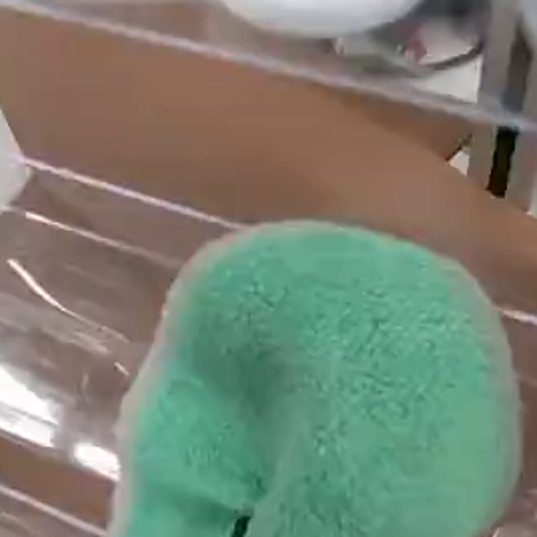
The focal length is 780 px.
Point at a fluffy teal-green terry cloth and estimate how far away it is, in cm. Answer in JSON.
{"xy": [323, 393], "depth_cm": 12.0}
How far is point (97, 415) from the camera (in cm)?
33.7
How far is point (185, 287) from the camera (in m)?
0.133
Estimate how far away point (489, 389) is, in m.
0.121
